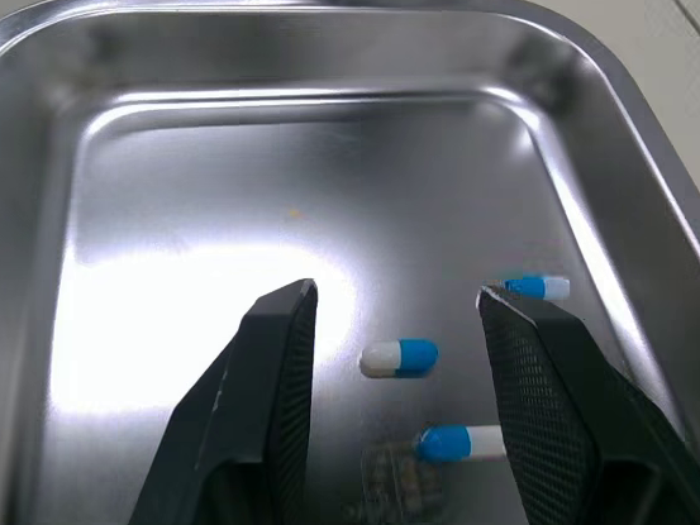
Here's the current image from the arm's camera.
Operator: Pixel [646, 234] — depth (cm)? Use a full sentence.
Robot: Pixel [646, 234] has a depth from the camera of 14.8 cm.
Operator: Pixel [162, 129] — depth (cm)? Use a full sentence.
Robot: Pixel [162, 129] has a depth from the camera of 16.0 cm.
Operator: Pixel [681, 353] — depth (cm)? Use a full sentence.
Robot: Pixel [681, 353] has a depth from the camera of 13.6 cm.
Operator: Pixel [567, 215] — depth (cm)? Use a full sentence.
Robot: Pixel [567, 215] has a depth from the camera of 16.5 cm.
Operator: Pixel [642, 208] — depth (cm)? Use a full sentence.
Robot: Pixel [642, 208] has a depth from the camera of 15.0 cm.
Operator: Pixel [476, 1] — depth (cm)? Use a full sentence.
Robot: Pixel [476, 1] has a depth from the camera of 17.3 cm.
